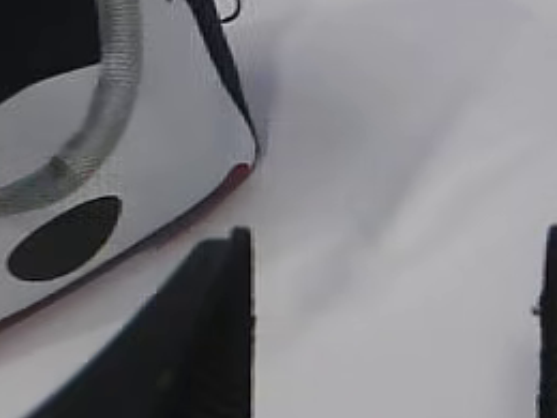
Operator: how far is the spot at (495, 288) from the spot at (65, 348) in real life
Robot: Around 19.3 cm
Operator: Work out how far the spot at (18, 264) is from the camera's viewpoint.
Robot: Around 47.3 cm
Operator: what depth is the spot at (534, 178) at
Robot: Around 51.9 cm
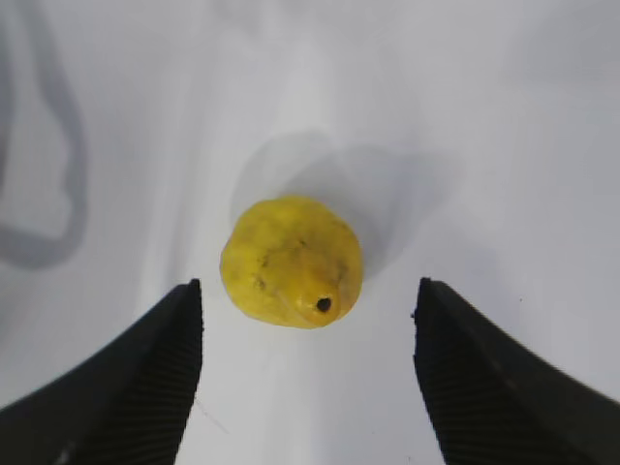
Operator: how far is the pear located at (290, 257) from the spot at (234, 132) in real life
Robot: Around 9.9 cm
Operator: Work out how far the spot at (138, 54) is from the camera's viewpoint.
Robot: Around 28.4 cm
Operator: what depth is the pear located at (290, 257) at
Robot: Around 22.3 cm
